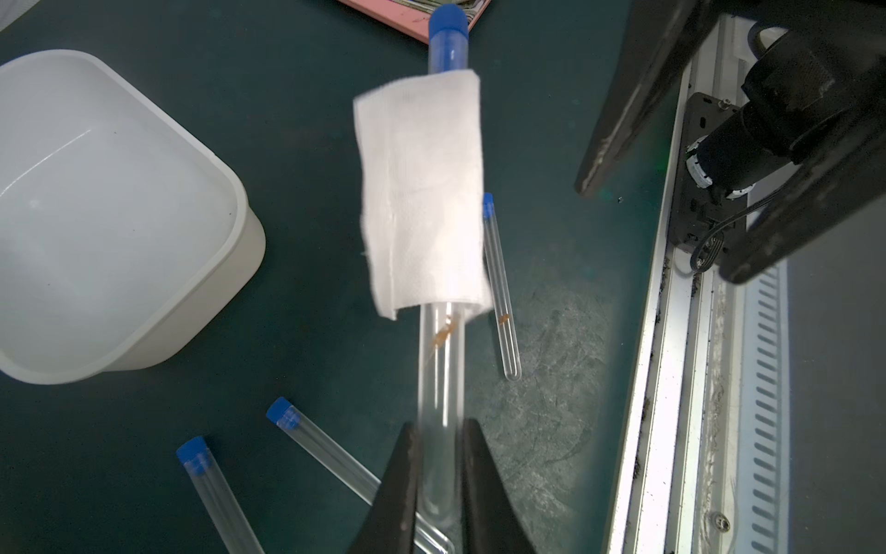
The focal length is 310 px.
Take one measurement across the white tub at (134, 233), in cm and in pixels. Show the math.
Physical size ≈ 19.7 cm
Edges: (132, 87), (132, 369)
Apparent size = 369 - 87 = 282 px
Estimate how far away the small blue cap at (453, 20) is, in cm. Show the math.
Physical size ≈ 1.3 cm
Edges: (429, 21), (467, 20)
Apparent size = √((467 - 429)² + (21 - 20)²) = 38 px
Distance = focal length · physical size / apparent size = 310 · 1.3 / 38 = 10.6 cm
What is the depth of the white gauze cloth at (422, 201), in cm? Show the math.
Physical size ≈ 6.5 cm
Edges: (415, 77), (428, 303)
Apparent size = √((428 - 415)² + (303 - 77)²) = 226 px
Distance = focal length · physical size / apparent size = 310 · 6.5 / 226 = 8.9 cm
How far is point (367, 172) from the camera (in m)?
0.10
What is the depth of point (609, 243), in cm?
30.4
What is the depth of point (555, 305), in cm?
28.0
